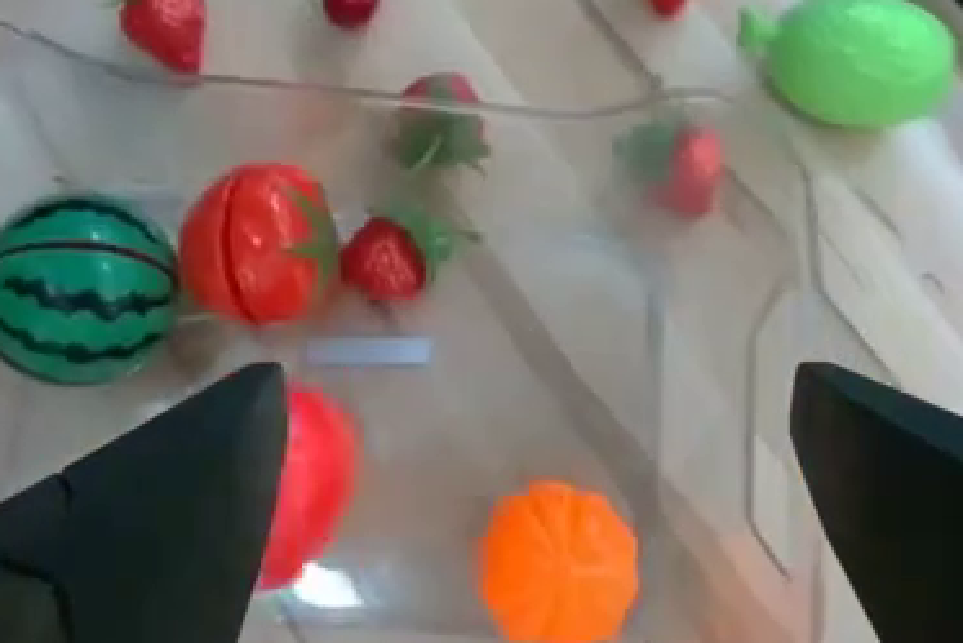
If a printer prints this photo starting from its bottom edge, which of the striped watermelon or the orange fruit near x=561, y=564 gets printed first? The orange fruit.
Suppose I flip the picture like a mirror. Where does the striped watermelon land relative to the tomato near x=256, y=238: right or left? Right.
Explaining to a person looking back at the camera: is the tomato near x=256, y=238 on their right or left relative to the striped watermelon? Left.
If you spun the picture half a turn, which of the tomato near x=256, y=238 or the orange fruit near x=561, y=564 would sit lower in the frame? The tomato.
